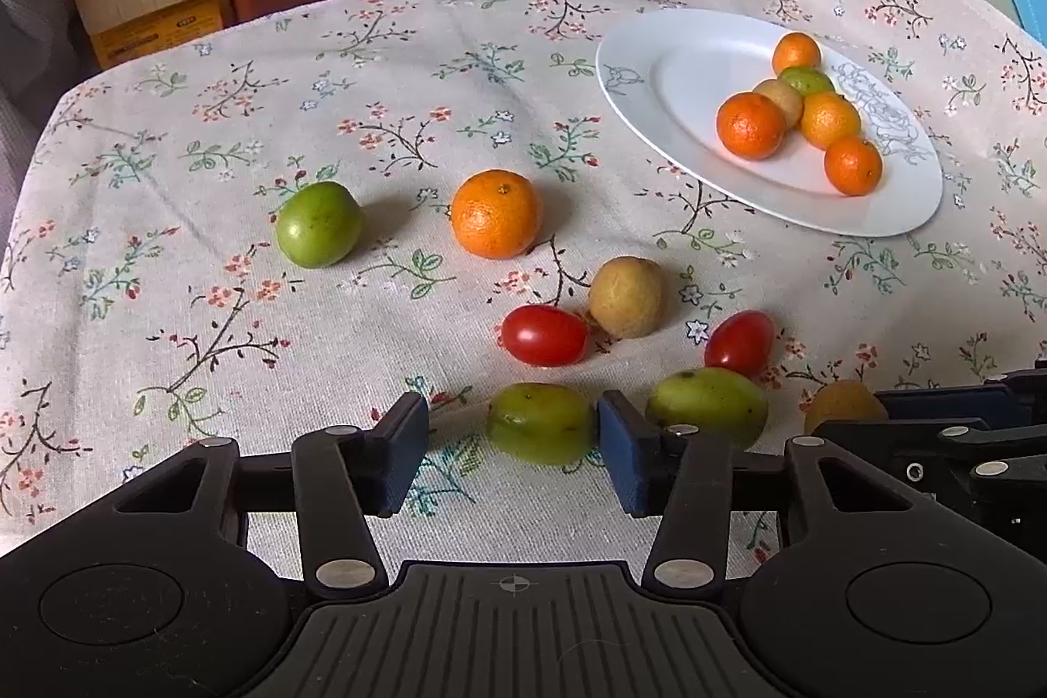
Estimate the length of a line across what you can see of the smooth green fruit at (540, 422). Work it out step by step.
Physical size ≈ 2.3 cm
Edges: (540, 383), (540, 465)
Apparent size = 465 - 383 = 82 px
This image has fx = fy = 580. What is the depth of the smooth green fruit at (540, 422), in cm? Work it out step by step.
Distance from the camera = focal length * physical size / apparent size = 580 * 2.3 / 82 = 16.3 cm
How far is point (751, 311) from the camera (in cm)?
18.4
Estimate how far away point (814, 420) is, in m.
0.149
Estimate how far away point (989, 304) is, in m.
0.207
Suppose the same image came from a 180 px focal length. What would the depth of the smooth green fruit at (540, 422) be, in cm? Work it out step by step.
Distance from the camera = focal length * physical size / apparent size = 180 * 2.3 / 82 = 5.0 cm
